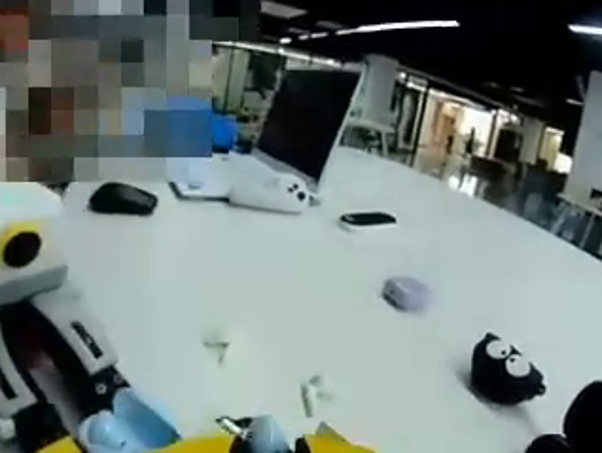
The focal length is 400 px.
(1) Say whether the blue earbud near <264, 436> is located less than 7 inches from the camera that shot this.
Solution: Yes.
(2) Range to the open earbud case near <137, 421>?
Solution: 6.1 inches.
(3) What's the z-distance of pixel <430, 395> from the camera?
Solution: 11.0 inches.
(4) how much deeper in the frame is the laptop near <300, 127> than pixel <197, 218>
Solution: 10.3 inches.
